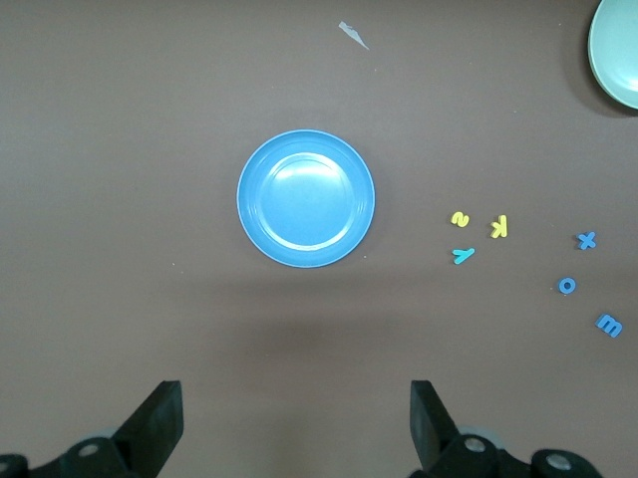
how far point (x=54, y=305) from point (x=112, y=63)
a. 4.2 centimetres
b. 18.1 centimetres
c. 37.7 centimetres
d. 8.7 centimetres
c
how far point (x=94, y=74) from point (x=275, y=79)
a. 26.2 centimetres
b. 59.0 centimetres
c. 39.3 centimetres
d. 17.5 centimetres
a
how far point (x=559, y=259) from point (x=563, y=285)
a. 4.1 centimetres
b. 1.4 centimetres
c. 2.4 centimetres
a
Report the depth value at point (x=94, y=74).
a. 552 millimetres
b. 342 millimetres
a
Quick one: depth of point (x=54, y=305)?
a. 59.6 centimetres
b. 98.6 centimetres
a
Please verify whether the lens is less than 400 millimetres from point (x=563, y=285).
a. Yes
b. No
b
